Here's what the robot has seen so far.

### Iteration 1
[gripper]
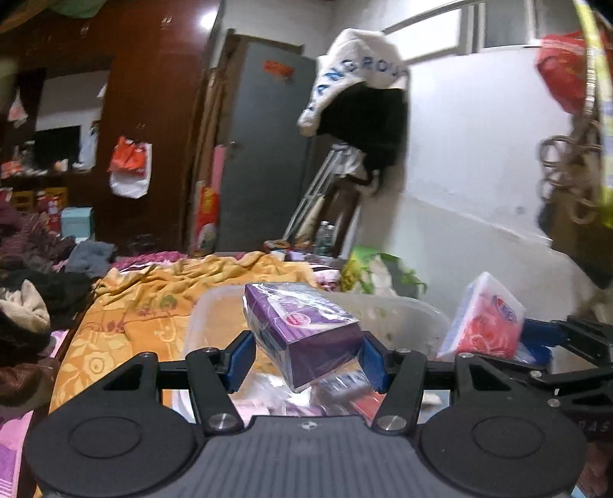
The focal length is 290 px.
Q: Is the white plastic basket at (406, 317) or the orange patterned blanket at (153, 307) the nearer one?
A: The white plastic basket
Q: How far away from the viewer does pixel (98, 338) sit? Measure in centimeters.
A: 66 centimetres
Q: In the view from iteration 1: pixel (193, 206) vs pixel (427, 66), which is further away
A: Pixel (193, 206)

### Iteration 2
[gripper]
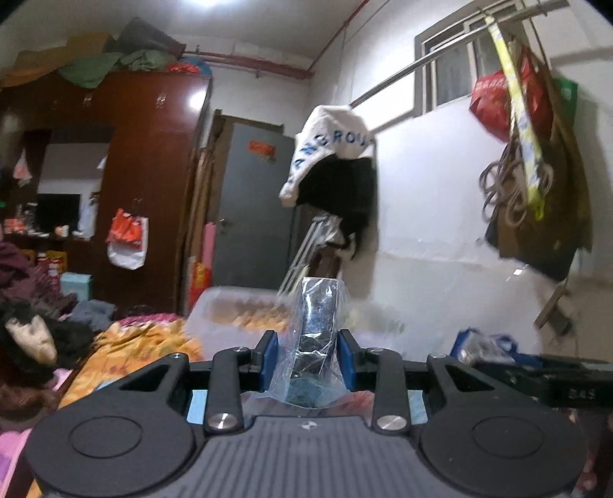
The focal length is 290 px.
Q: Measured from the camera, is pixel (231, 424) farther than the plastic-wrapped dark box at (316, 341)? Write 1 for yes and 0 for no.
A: 0
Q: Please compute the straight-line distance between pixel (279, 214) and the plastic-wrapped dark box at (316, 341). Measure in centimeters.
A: 270 centimetres
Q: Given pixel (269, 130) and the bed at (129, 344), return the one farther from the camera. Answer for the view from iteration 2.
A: Pixel (269, 130)
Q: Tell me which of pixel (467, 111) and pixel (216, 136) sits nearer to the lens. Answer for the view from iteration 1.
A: Pixel (467, 111)
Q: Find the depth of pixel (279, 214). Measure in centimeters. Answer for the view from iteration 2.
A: 276 centimetres
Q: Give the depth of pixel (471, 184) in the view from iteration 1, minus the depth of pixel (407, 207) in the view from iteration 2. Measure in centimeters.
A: -36 centimetres
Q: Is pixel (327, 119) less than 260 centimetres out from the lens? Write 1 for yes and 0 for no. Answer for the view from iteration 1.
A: 1
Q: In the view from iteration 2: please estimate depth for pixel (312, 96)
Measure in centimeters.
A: 262 centimetres
